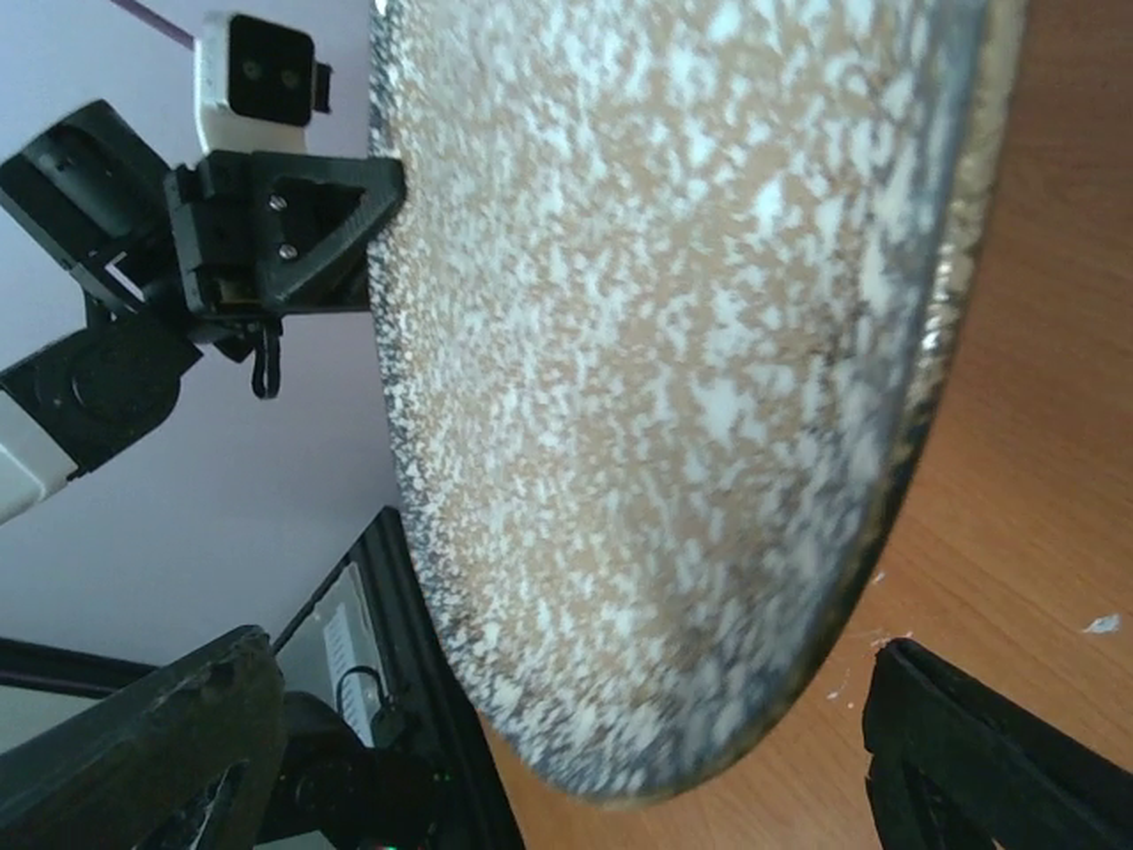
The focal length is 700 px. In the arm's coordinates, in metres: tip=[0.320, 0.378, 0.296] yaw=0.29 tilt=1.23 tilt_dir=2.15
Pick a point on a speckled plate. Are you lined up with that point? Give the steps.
Speckled plate: pixel (675, 261)
Where the gripper would land if lowered vertically: (676, 695)
Offset right in the image ≈ 0.023 m
Offset up in the image ≈ 0.065 m
Image right, in the arm's axes = (cos(yaw), sin(yaw)) = (cos(0.29), sin(0.29)) = (0.958, 0.286)
Image up, in the arm's axes = (-sin(yaw), cos(yaw)) = (-0.286, 0.958)
Move = offset right × image right + offset up × image up = 0.023 × (0.958, 0.286) + 0.065 × (-0.286, 0.958) = (0.003, 0.069) m
New position = tip + move = (0.320, 0.378) + (0.003, 0.069) = (0.323, 0.447) m
Length of the move = √(0.003² + 0.069²) = 0.069 m
Lined up (within 0.02 m)? 0.069 ≥ 0.02, so no
